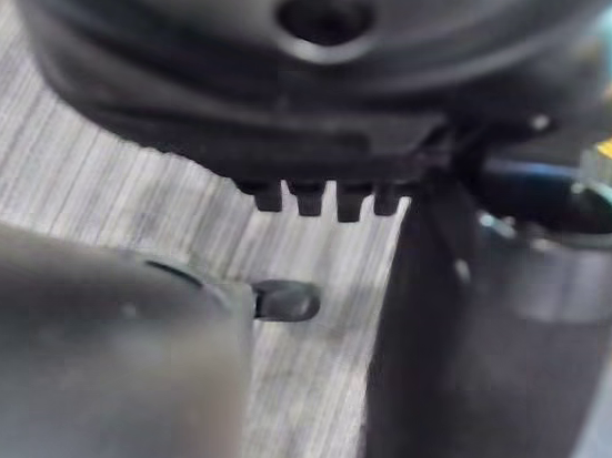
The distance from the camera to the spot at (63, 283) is 85 mm.
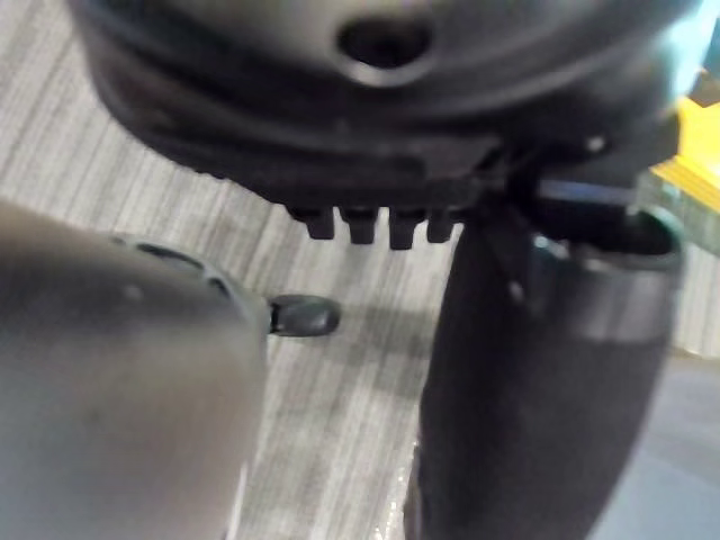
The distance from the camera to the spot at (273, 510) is 579 mm.
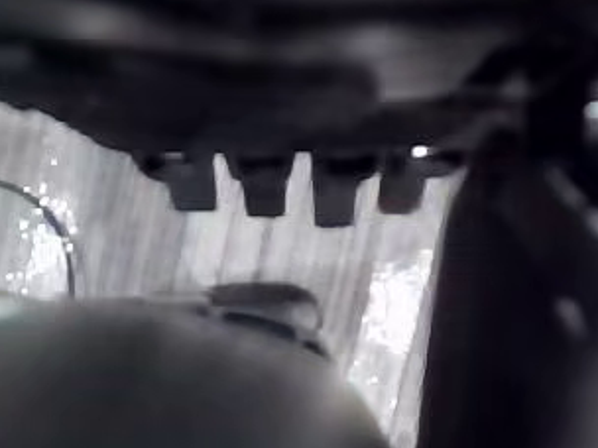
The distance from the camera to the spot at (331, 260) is 620 mm.
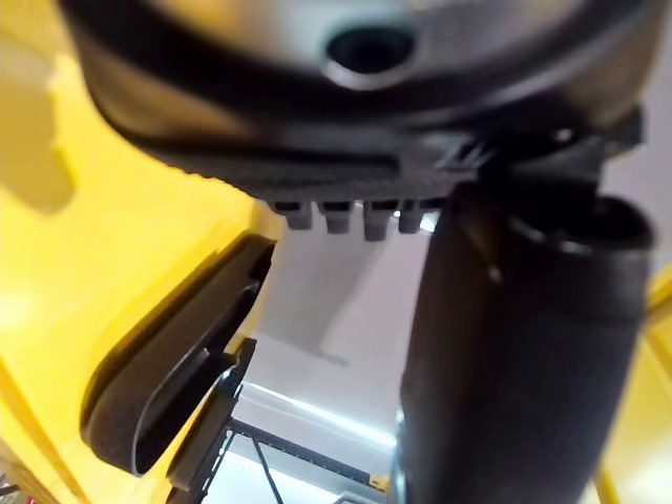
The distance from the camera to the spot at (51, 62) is 97 mm.
